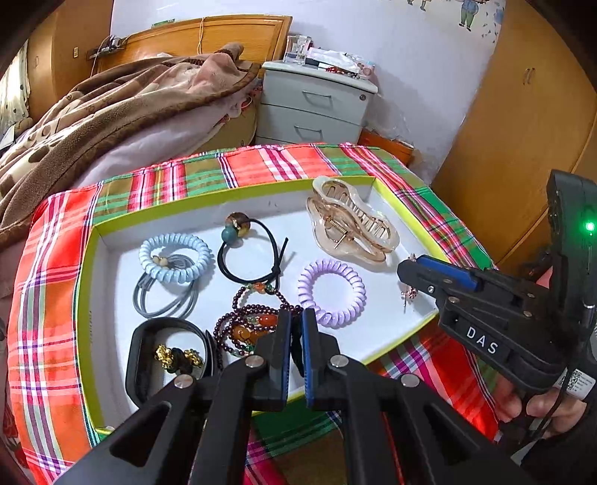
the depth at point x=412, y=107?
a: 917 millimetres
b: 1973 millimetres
a
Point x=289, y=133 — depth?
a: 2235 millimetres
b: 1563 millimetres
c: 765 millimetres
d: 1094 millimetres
c
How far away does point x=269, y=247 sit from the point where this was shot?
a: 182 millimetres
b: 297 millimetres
a
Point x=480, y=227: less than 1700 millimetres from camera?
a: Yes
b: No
a
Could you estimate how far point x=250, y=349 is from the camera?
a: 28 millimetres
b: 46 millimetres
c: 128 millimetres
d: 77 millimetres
c
